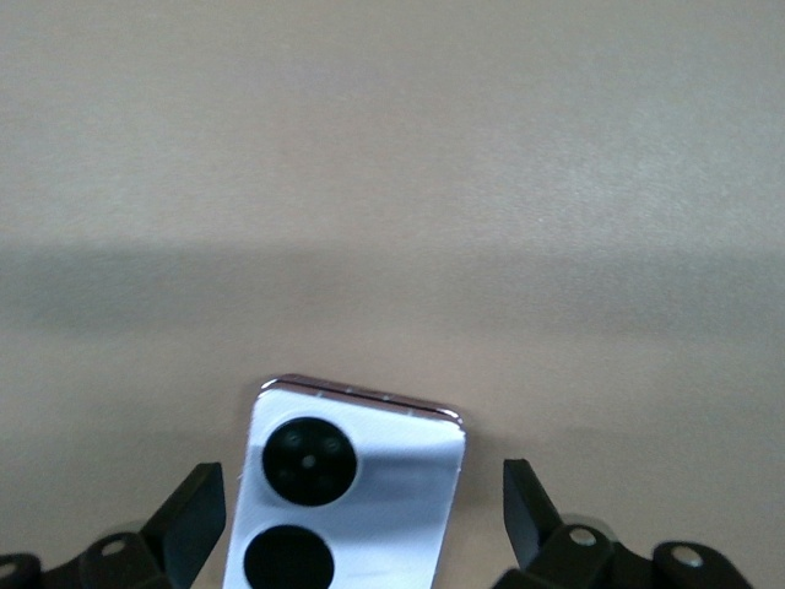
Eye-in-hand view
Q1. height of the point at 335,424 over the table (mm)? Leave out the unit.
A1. 18

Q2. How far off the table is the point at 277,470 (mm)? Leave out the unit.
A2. 18

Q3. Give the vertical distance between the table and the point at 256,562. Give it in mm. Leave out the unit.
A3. 18

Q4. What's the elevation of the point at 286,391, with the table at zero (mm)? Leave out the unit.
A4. 16

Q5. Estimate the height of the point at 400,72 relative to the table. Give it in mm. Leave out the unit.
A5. 0

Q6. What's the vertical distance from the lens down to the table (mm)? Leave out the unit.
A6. 167

